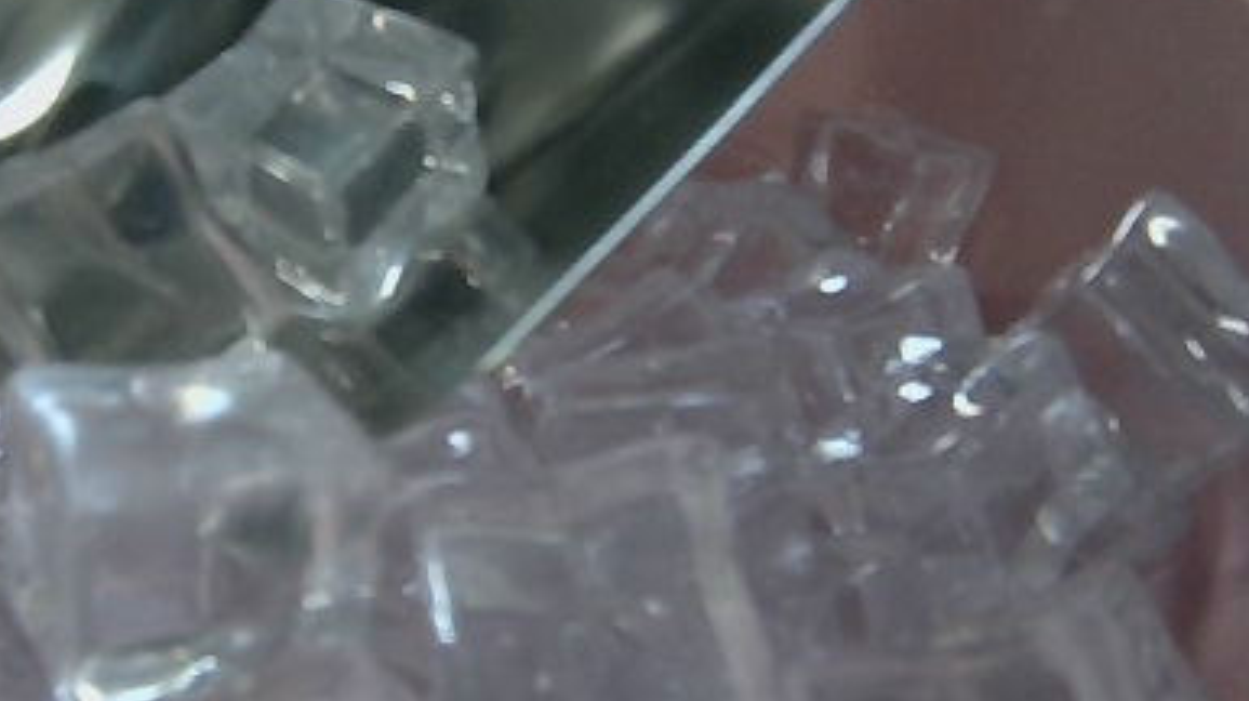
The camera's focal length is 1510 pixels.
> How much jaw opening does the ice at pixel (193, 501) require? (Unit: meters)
0.025 m, roughly.
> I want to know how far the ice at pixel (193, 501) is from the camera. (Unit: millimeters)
I'd estimate 105 mm.
